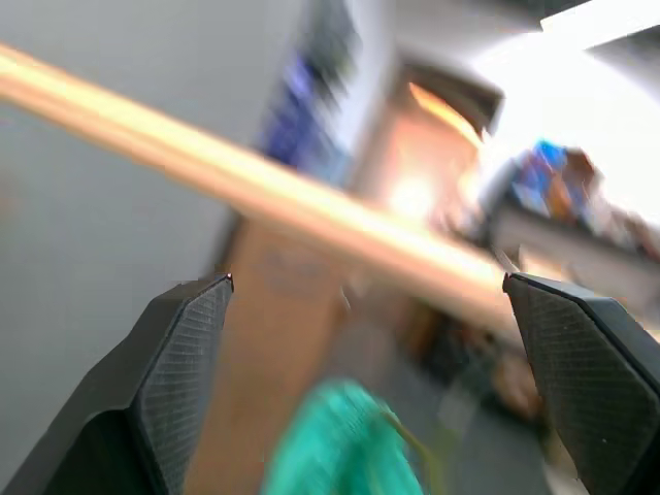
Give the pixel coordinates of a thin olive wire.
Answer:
[411,442]

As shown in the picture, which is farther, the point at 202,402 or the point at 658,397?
the point at 202,402

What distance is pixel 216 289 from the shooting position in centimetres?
9.6

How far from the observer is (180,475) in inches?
2.81

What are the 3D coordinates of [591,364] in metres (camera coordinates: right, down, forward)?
(0.048, 0.021, 0.073)

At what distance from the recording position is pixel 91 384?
0.206 feet

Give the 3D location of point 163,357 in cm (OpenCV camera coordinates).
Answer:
(-2.7, 1.8, 6.8)

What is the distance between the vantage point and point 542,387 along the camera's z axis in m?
0.089

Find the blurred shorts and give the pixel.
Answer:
(340, 442)

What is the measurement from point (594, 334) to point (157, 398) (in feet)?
0.253

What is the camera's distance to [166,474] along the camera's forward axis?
6.7cm

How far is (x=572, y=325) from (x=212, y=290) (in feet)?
0.251

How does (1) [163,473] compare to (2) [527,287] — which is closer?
(1) [163,473]

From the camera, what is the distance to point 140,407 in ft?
0.200

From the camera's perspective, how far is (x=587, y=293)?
0.082 metres

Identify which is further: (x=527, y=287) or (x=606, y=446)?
(x=527, y=287)

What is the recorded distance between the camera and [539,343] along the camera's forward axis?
0.299 feet

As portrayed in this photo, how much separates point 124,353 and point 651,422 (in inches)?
3.30
